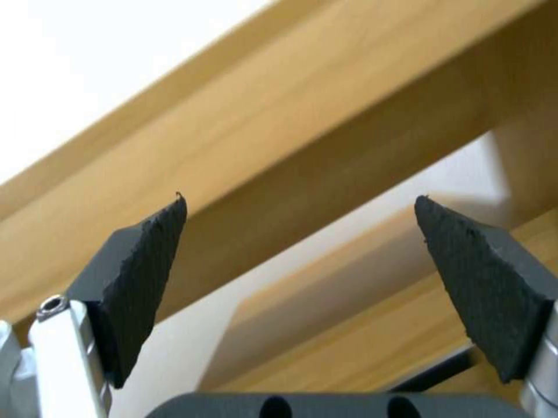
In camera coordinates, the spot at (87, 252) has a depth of 0.215 m.
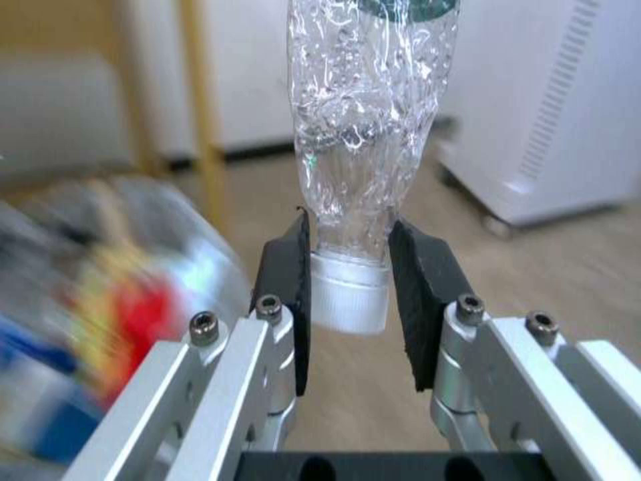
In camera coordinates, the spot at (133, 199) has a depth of 0.298 m.
